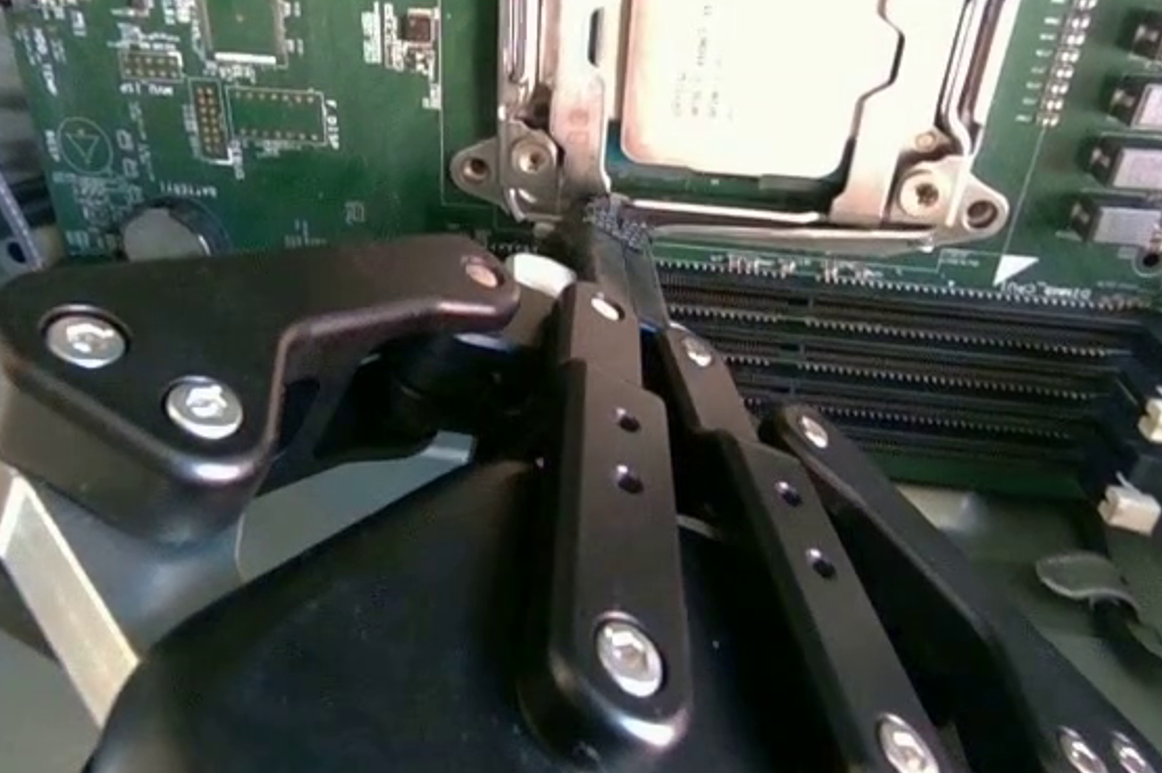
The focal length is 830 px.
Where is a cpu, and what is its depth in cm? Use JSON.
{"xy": [759, 38], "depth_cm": 13.4}
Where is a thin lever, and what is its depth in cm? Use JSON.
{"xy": [970, 42], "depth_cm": 13.1}
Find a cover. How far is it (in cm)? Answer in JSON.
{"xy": [571, 88], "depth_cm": 14.4}
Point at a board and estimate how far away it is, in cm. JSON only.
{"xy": [285, 55], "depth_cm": 15.7}
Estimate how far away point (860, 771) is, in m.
0.06
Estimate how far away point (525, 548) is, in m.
0.08
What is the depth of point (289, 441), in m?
0.10
